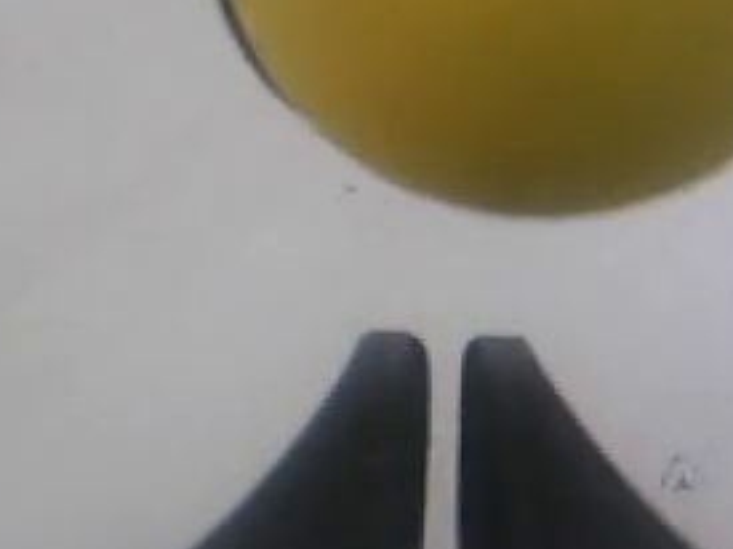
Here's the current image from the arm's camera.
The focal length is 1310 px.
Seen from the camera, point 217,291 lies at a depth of 33.9 cm.
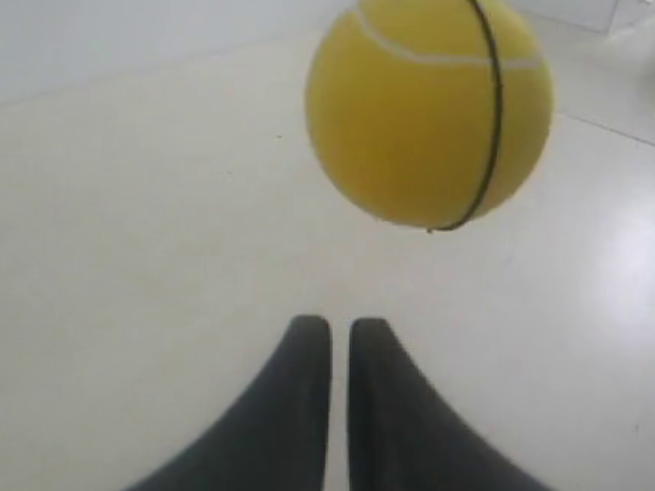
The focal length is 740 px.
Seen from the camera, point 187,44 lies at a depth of 70.3 cm.
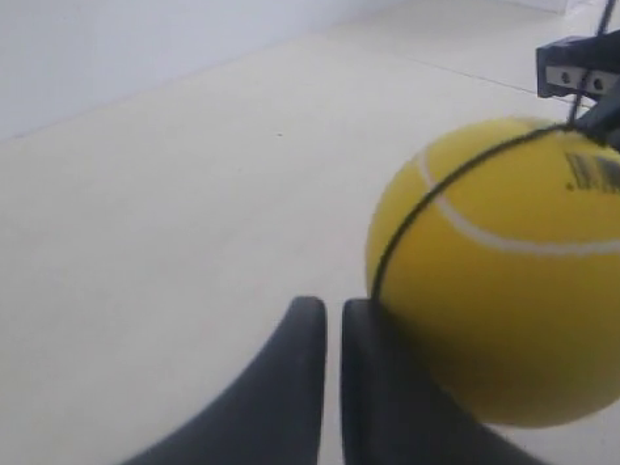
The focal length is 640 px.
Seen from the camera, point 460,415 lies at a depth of 7.7 cm.
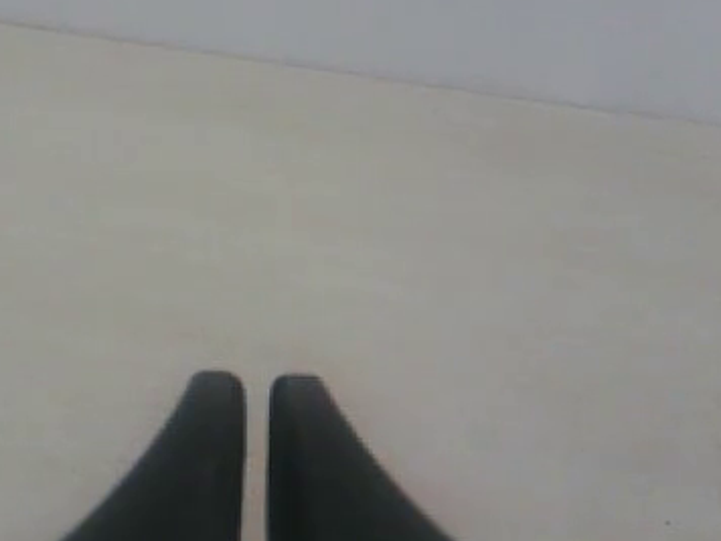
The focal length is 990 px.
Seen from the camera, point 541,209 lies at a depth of 56.3 cm.
